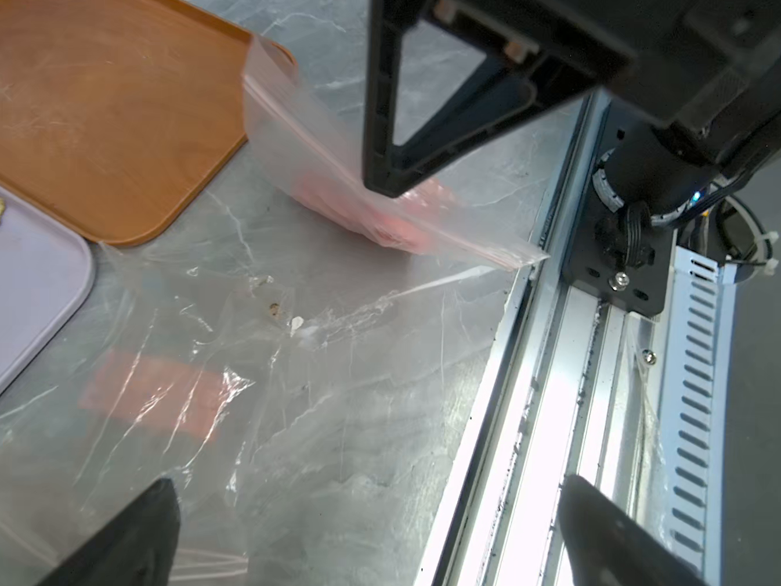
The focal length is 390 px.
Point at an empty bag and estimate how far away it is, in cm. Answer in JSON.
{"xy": [199, 380], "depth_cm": 23.4}
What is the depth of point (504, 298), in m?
0.28
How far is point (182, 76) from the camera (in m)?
0.34
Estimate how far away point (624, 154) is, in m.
0.29
